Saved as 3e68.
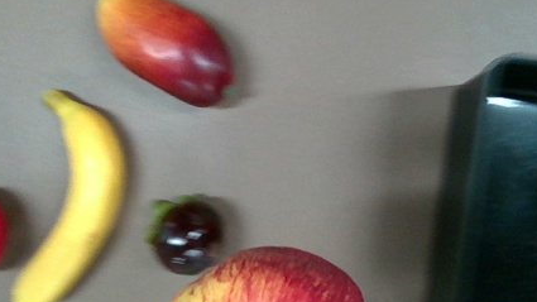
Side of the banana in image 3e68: left.
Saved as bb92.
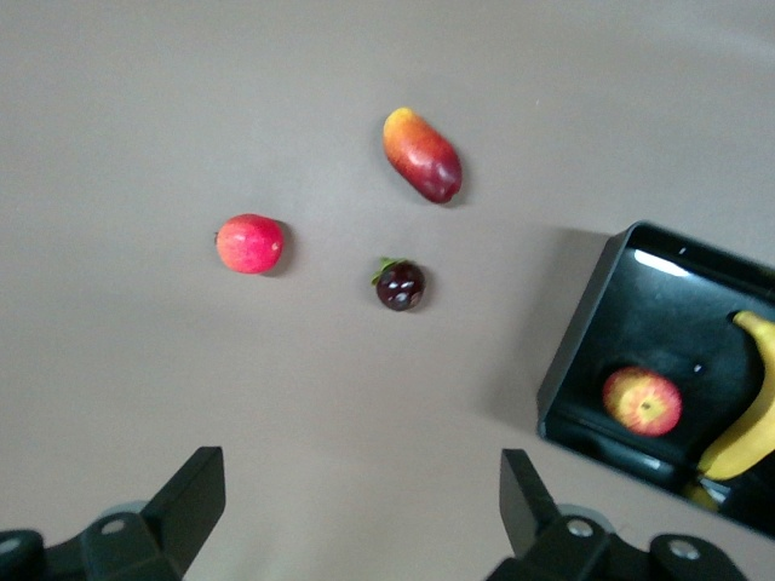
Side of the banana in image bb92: right.
